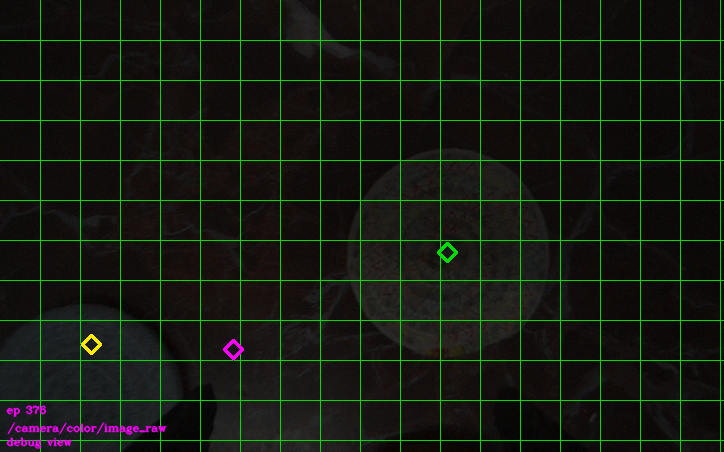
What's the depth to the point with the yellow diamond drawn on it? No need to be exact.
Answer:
roughly 149 millimeters
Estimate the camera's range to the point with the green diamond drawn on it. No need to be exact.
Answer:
roughly 156 millimeters
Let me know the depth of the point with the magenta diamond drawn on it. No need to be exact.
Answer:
roughly 156 millimeters
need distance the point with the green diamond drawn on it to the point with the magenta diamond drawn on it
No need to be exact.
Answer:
roughly 130 millimeters
